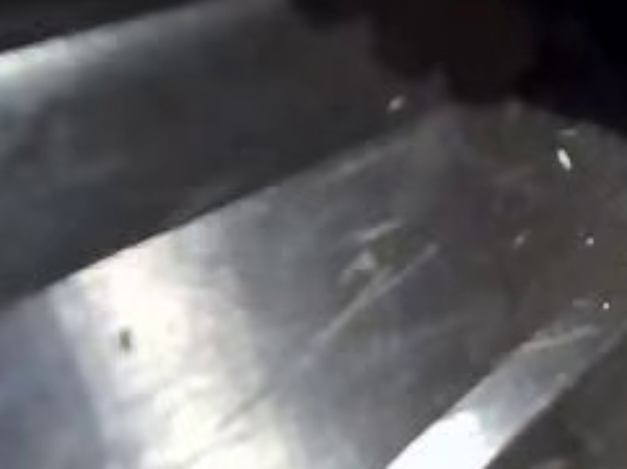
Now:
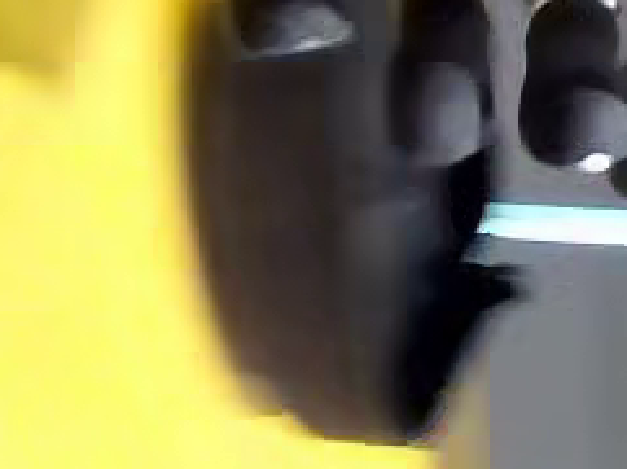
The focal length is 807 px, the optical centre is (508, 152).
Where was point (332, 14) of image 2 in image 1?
moved
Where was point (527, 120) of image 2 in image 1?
moved
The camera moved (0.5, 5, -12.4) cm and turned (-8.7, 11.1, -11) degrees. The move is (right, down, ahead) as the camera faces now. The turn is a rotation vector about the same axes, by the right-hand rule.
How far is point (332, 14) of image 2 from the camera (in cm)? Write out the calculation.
In image 1: it moved, so can't triangulate
Depth by eye ≈ 9.6 cm
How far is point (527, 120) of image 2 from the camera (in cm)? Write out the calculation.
In image 1: it moved, so can't triangulate
Depth by eye ≈ 10.1 cm
